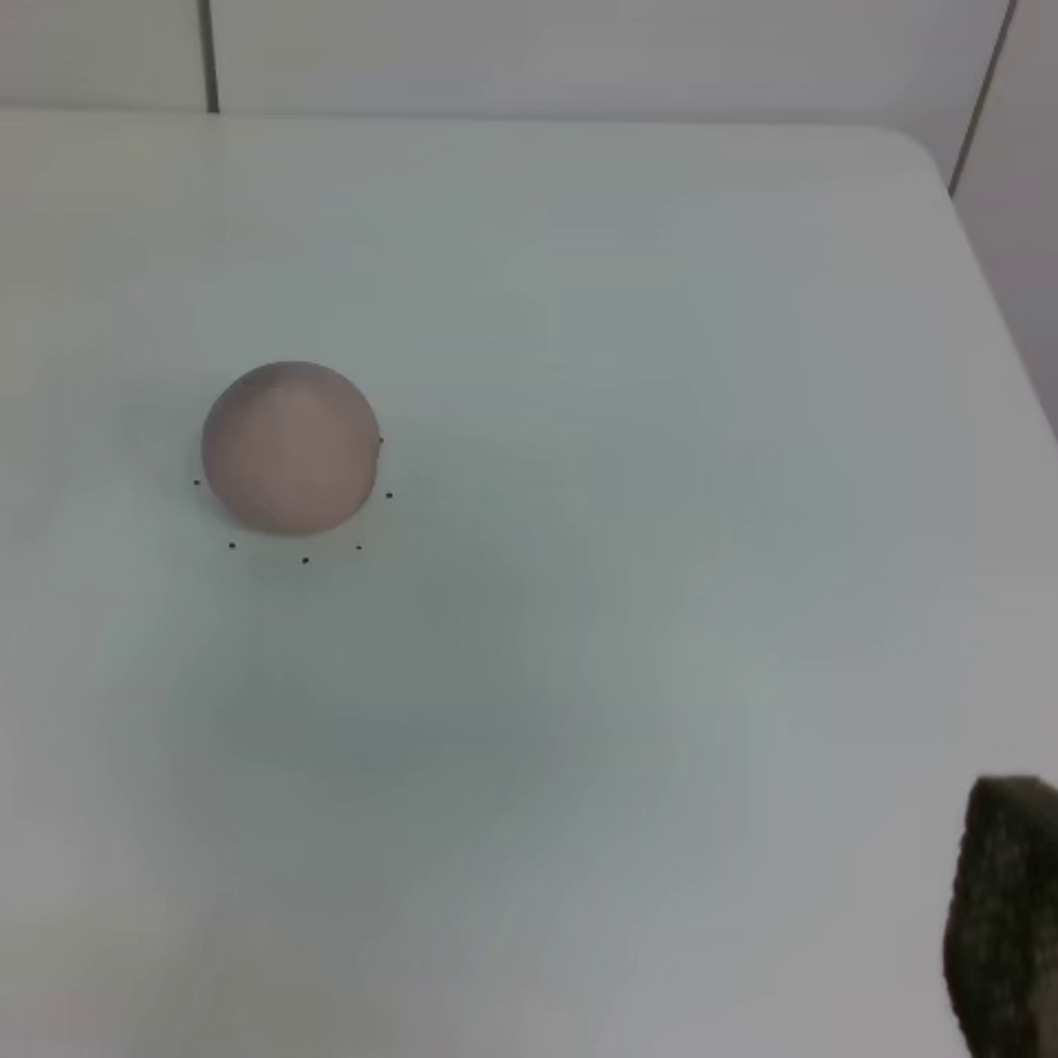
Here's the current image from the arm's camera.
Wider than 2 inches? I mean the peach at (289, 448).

Yes.

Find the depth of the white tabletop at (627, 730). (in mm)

About 466 millimetres.

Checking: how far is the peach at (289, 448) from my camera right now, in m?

About 0.471 metres.

